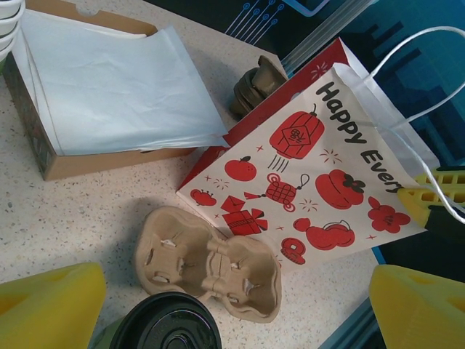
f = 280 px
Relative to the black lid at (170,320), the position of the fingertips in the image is higher.
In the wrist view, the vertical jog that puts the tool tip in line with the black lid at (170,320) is 11.2 cm down.
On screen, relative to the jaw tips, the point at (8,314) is lower.
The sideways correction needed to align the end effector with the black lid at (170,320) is 4.7 cm left.
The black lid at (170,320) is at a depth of 20.2 cm.
